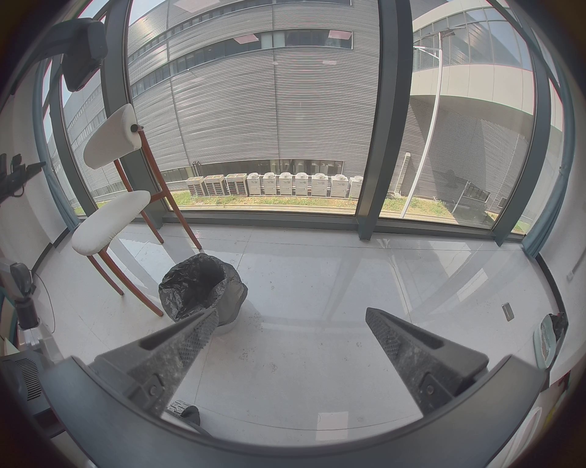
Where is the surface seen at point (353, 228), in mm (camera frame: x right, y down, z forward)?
(372, -39, 934)

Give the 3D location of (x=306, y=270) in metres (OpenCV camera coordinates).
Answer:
(0.064, 0.170, 0.740)

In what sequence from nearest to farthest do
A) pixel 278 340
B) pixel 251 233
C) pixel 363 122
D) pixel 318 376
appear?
pixel 318 376 < pixel 278 340 < pixel 363 122 < pixel 251 233

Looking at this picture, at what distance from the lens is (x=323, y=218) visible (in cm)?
95.4

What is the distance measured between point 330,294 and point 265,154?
771 mm

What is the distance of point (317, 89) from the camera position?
55.5 cm

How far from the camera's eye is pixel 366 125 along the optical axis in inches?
24.77

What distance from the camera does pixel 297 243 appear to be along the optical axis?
2.869ft

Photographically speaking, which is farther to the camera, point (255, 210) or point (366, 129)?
point (255, 210)

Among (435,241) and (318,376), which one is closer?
(318,376)

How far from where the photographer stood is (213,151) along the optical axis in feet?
2.603

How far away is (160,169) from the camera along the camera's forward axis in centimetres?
87.4

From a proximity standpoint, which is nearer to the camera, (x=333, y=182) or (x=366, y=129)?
(x=366, y=129)

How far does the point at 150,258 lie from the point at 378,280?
1321mm

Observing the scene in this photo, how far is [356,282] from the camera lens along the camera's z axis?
0.681 meters

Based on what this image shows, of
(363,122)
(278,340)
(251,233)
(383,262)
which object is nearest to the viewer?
(278,340)

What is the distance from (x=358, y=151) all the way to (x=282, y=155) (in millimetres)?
401

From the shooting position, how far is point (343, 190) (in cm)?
88.1

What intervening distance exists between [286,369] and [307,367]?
6.9 centimetres

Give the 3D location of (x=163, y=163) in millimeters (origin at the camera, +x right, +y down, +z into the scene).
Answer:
(-891, -490, 843)

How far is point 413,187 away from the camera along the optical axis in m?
0.793

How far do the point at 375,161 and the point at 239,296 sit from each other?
80.1cm

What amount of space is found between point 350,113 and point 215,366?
1186 mm
